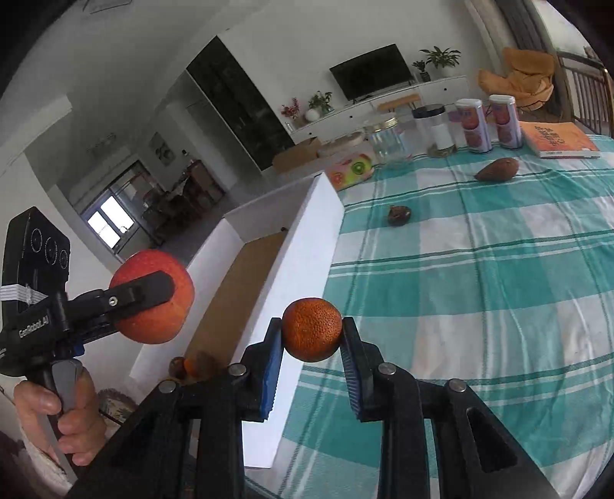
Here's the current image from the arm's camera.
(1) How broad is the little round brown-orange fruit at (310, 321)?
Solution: Approx. 0.029 m
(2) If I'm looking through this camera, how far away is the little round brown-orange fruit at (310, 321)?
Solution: Approx. 0.109 m
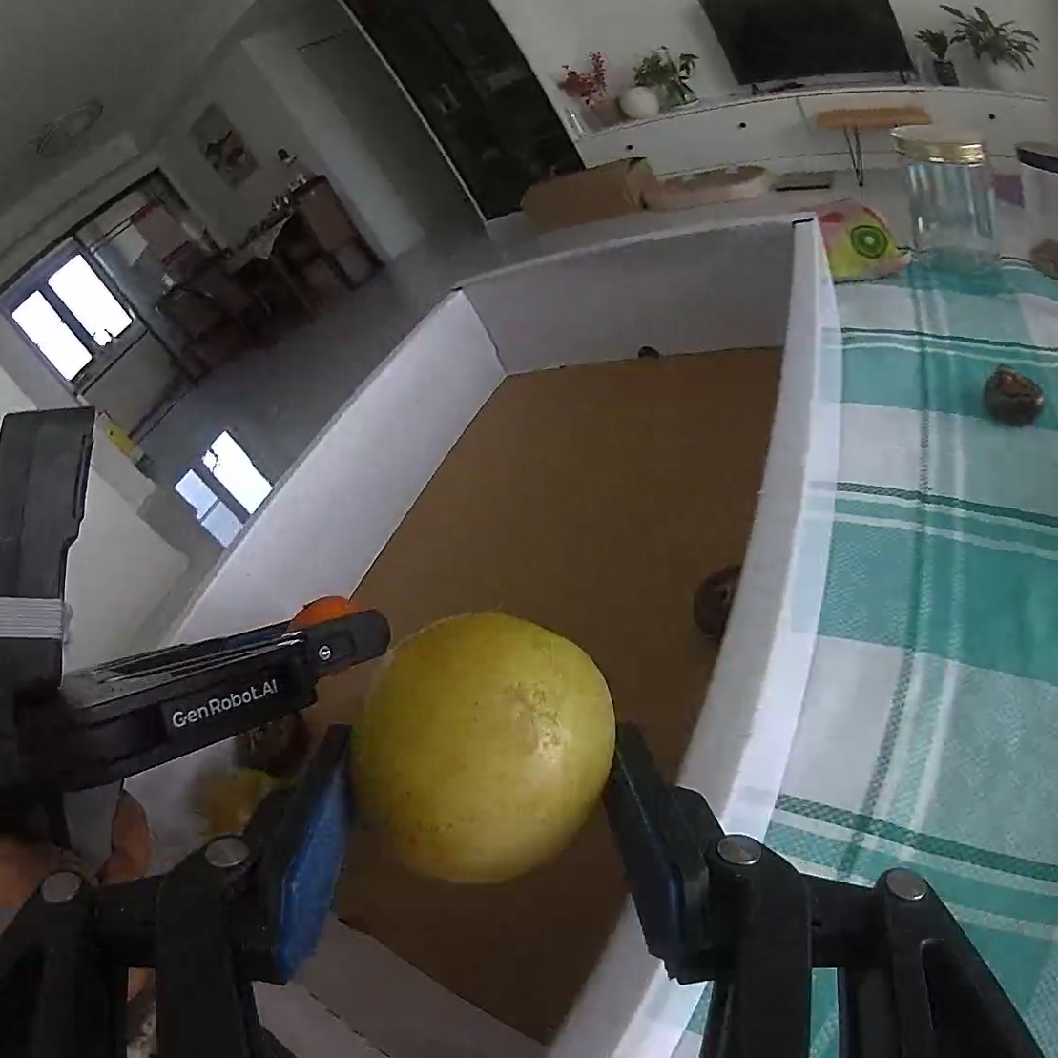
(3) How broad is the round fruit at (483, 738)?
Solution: Approx. 0.045 m
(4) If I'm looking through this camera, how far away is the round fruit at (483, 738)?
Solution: Approx. 0.094 m
